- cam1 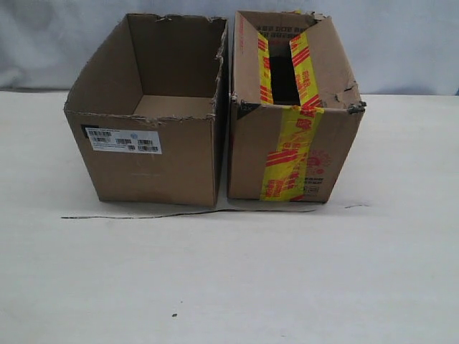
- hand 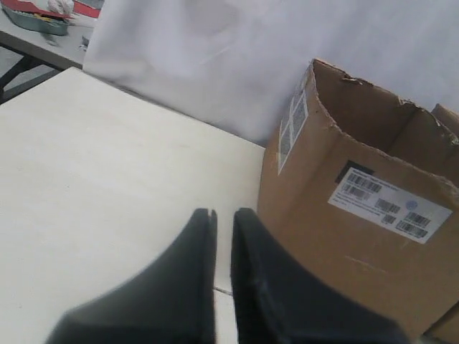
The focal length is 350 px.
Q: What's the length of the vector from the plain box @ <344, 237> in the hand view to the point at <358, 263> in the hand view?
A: 0.038m
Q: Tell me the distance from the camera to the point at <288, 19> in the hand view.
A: 0.612m
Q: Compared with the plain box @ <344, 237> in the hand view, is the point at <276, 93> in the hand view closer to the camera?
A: nope
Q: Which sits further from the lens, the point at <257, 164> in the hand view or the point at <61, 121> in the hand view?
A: the point at <257, 164> in the hand view
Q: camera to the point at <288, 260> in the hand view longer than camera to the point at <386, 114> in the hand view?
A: nope
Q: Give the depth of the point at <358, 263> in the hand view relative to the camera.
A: 0.377m
